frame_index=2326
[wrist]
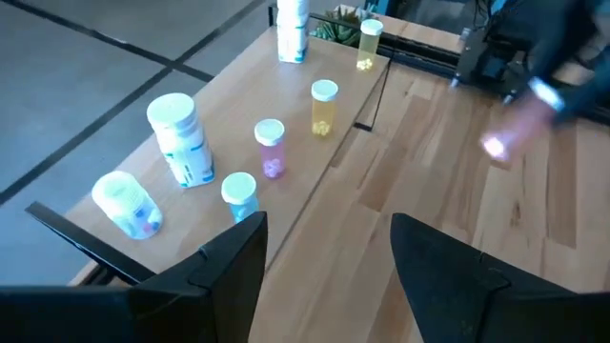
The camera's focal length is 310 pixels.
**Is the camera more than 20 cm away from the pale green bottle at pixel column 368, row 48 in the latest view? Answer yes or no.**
yes

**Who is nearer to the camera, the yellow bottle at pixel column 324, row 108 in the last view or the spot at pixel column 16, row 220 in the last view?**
yellow bottle at pixel column 324, row 108 in the last view

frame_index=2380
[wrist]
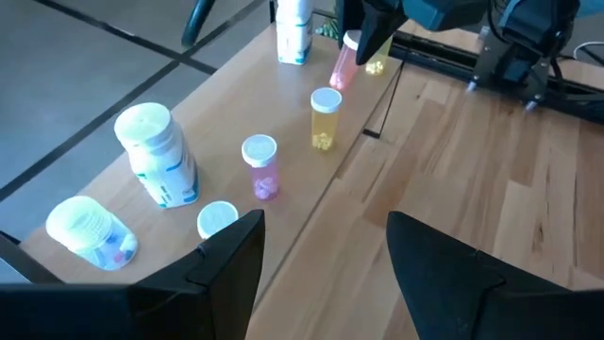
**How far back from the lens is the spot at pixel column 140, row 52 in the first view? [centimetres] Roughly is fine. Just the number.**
218

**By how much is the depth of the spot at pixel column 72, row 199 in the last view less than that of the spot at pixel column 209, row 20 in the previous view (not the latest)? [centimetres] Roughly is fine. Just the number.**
225

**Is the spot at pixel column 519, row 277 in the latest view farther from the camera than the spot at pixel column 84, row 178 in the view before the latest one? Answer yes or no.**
no

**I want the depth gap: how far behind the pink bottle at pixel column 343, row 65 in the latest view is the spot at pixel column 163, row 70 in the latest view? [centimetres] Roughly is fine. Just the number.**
163

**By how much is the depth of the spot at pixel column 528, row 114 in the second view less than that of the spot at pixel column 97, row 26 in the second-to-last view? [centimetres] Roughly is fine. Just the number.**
182

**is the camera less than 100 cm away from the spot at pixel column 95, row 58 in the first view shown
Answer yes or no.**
no

